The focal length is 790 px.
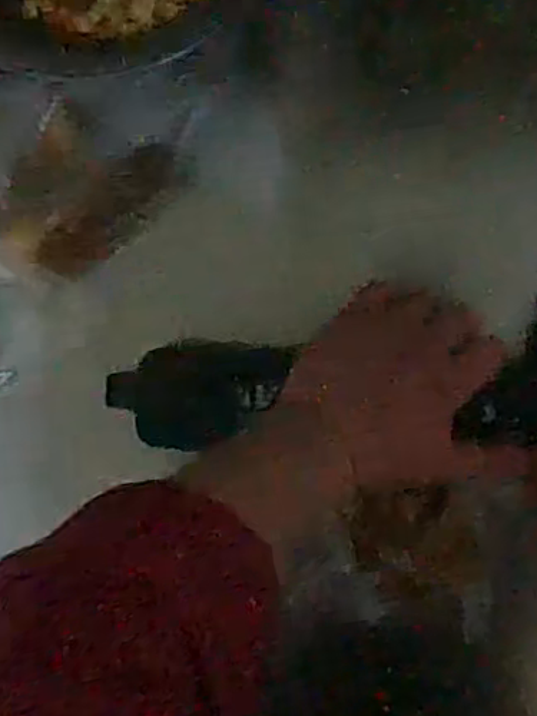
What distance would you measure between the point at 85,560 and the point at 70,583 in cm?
1.1

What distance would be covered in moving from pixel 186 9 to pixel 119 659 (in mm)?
379

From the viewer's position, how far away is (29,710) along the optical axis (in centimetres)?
32.1

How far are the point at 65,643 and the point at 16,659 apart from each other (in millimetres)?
21

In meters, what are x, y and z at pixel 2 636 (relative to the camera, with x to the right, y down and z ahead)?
(-0.100, 0.105, 0.316)

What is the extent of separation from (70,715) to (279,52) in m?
0.40

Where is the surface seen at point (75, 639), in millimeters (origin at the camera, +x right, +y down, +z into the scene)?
(-78, 114, 339)

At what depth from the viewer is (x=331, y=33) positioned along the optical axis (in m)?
0.51

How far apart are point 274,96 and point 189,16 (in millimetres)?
73

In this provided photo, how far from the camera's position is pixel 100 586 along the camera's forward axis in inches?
13.83

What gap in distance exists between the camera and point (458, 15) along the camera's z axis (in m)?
0.50

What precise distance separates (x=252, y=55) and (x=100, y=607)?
1.150 ft

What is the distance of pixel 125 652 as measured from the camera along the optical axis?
13.91 inches

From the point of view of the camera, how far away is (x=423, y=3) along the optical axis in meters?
0.50

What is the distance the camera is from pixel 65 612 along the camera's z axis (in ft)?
1.11

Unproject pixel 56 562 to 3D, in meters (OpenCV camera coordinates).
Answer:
(-0.085, 0.082, 0.336)

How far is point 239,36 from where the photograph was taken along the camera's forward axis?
0.51m

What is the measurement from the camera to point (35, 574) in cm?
32.9
